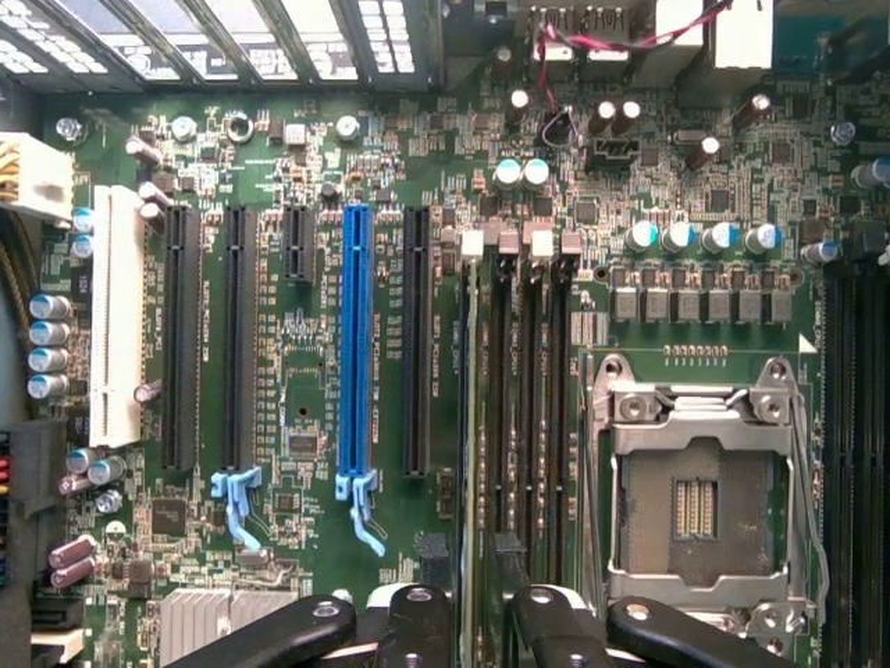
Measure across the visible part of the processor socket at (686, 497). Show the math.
Actual size ≈ 6.1 cm
Edges: (611, 499), (795, 495)
Apparent size = √((795 − 611)² + (499 − 495)²) = 184 px
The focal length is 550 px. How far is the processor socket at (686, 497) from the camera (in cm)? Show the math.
Distance = focal length × actual size ÷ apparent size = 550 × 6.1 ÷ 184 = 18.2 cm
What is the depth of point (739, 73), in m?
0.164
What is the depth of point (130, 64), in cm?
17.8
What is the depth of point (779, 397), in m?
0.183
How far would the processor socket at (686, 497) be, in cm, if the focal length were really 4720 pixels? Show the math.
Distance = focal length × actual size ÷ apparent size = 4720 × 6.1 ÷ 184 = 156.5 cm
